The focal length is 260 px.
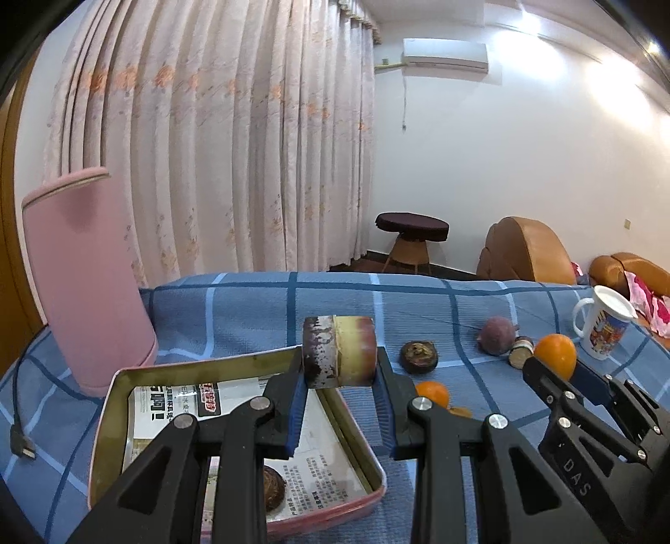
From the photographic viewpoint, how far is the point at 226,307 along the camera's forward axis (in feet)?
0.961

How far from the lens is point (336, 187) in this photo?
6.286 feet

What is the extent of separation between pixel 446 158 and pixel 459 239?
2.640ft

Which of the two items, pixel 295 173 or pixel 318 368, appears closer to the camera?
pixel 318 368

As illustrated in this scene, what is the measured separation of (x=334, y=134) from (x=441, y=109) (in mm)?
1139

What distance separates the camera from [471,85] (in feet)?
5.191

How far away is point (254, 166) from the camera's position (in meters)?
1.131

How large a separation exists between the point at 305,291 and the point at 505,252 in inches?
61.30

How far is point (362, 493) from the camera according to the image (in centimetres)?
14.1

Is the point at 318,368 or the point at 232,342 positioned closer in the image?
the point at 318,368

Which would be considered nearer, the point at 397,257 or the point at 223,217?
the point at 223,217

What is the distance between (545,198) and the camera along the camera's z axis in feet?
5.698

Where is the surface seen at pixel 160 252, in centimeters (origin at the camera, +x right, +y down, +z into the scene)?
(-65.5, -13.5, 78.4)

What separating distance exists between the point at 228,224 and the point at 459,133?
84.47 inches

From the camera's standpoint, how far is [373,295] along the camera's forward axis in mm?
313

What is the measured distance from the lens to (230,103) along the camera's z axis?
825mm

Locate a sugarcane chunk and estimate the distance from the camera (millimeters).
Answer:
[338, 350], 99 millimeters

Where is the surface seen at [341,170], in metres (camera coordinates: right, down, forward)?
(0.033, -0.944, 1.902)
